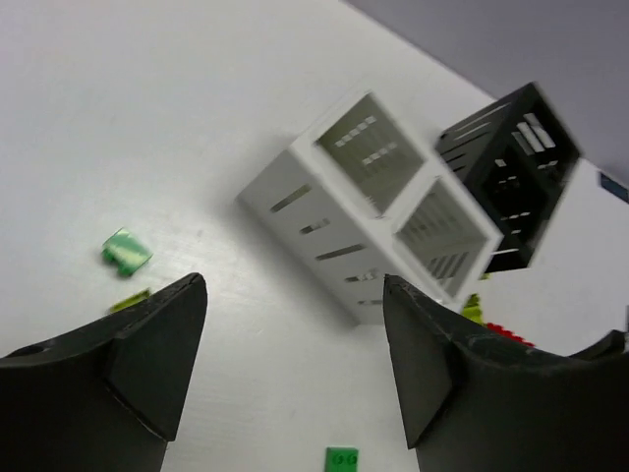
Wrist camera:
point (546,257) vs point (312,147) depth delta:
0.314 m.
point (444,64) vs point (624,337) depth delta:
0.247 m.
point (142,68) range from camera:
0.363 m.
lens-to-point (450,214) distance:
0.347 m.
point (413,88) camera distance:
0.524 m.
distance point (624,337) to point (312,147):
0.299 m.
